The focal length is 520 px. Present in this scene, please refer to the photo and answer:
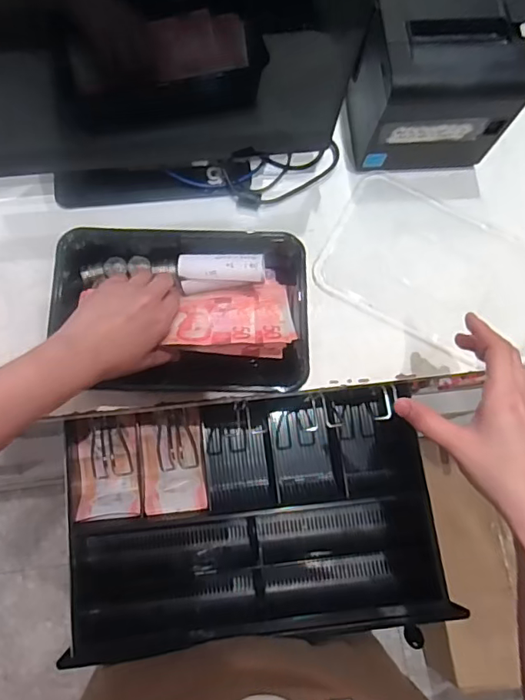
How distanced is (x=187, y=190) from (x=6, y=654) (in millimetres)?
1146

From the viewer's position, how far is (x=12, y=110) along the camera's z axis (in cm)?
55.5

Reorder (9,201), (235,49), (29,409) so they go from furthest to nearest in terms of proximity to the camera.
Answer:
(235,49)
(9,201)
(29,409)

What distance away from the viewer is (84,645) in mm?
487

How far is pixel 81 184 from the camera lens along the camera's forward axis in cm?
54.0

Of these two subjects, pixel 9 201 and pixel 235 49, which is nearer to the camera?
pixel 9 201

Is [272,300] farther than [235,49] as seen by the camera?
No

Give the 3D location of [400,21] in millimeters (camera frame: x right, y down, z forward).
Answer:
(121, -290, 471)

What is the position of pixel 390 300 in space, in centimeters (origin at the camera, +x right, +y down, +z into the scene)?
(13.0, -5.1, 54.6)

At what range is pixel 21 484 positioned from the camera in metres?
1.20

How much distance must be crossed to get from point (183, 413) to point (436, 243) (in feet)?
1.07

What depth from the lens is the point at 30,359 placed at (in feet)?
1.15

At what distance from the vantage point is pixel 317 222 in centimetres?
55.6

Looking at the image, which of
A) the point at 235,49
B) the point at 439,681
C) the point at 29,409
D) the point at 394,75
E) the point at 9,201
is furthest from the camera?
the point at 439,681

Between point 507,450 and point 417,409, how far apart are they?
0.213ft

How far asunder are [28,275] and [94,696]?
0.40 m

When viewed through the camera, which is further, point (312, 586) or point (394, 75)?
point (312, 586)

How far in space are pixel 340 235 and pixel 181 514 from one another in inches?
13.35

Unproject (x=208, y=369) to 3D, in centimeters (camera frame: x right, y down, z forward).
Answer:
(-5.5, 2.0, 52.0)

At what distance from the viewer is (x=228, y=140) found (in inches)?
22.43

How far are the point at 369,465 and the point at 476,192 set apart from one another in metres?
0.32

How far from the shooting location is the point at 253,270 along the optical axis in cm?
48.8

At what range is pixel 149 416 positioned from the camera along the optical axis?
569mm
